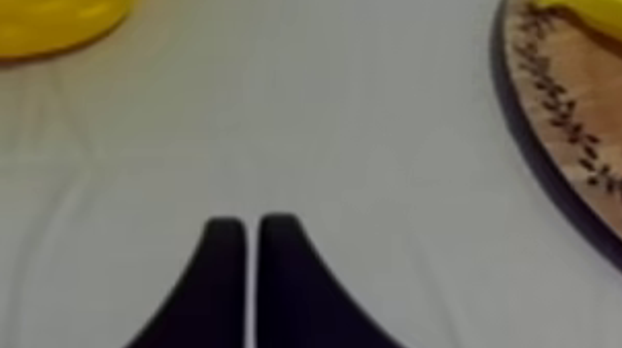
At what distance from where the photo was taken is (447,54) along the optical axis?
43.9cm

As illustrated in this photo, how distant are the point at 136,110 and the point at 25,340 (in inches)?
5.34

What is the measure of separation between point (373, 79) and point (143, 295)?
0.572 feet

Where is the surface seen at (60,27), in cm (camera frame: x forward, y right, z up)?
(38.3, -12.5, 7.3)

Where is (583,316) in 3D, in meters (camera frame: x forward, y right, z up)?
(0.334, 0.120, -0.064)

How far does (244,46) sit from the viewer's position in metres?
0.424

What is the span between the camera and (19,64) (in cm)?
39.3

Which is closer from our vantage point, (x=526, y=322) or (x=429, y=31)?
(x=526, y=322)

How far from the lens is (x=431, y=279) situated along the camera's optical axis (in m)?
0.340

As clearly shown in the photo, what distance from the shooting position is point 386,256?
1.138 feet

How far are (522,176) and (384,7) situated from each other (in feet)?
0.452

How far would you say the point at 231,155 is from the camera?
1.227 feet

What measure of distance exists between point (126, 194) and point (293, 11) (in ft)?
0.519

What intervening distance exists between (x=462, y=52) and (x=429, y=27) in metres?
0.025

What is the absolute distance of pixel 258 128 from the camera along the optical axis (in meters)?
0.387

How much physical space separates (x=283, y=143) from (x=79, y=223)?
0.105 m

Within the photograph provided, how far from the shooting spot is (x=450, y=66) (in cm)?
43.4

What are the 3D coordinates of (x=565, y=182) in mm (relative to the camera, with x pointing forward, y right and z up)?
(385, 127, -6)

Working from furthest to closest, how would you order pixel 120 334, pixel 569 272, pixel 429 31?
pixel 429 31, pixel 569 272, pixel 120 334

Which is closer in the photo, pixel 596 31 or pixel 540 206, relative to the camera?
pixel 540 206

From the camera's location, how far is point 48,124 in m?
0.371

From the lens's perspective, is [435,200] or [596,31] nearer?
[435,200]

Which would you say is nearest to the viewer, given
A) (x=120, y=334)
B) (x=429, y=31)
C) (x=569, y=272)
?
(x=120, y=334)
